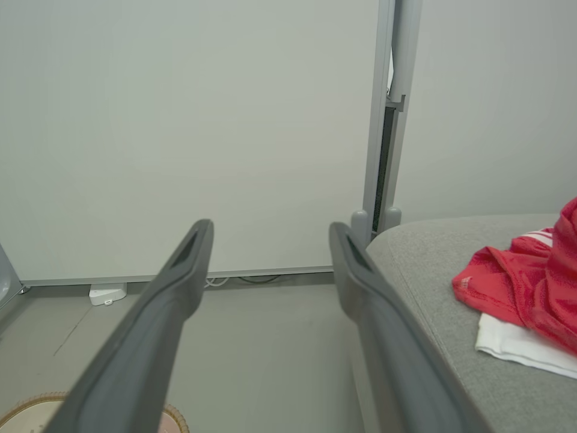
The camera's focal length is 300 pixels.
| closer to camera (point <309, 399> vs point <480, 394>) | point <480, 394> |
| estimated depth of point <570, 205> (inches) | 10 |
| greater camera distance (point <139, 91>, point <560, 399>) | point <139, 91> |
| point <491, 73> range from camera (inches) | 24 |
